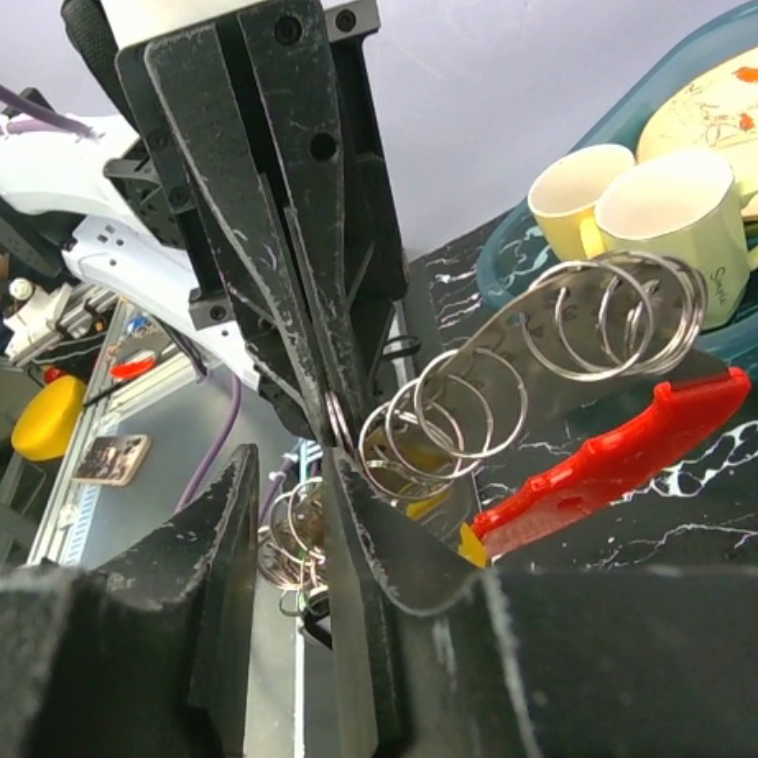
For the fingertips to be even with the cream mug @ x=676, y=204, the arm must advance 26.3 cm.
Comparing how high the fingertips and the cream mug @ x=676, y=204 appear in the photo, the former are lower.
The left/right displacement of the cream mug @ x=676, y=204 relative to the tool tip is 24.5 cm right.
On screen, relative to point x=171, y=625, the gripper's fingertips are higher.
